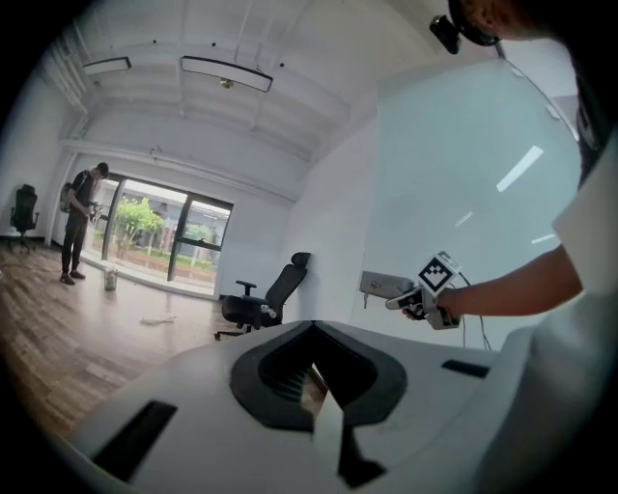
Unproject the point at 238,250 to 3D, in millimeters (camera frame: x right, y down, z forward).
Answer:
(-1296, 57, 2493)

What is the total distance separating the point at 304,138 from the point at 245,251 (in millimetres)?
2512

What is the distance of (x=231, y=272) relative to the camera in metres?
2.439

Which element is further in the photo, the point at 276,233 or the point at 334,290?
the point at 276,233

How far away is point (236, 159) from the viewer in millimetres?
2266

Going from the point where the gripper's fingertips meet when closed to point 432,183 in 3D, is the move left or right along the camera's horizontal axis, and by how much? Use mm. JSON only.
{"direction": "right", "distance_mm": 522}

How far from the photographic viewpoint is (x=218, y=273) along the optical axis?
2.360 meters

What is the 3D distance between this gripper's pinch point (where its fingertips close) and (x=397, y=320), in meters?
0.593

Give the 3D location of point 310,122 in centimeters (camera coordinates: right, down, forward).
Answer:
(0.1, -224.1, 213.0)

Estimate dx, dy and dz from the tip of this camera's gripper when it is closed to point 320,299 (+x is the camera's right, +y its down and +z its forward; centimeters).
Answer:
(8.2, 43.3, 119.4)

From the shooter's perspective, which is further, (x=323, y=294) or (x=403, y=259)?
(x=323, y=294)

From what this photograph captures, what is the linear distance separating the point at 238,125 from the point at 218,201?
1.568 metres

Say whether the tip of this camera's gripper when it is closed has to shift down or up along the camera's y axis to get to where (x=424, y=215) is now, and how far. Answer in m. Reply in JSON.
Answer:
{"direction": "up", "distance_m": 0.187}

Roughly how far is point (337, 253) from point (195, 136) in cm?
322.2

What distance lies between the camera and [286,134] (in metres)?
2.493

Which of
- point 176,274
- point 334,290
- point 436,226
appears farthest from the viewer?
point 176,274

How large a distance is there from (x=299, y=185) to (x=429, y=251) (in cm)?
263.8

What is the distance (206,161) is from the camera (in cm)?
202.8

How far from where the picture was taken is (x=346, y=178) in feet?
4.457

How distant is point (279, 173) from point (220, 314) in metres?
2.678

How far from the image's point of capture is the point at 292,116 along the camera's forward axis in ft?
6.735

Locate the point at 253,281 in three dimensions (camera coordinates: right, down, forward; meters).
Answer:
(-1.059, 0.635, 2.576)

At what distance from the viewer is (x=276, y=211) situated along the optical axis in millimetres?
2767

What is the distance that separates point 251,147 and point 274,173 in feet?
2.334

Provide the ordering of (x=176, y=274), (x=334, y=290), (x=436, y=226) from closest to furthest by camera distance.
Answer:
(x=436, y=226)
(x=334, y=290)
(x=176, y=274)

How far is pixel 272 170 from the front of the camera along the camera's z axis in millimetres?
2563
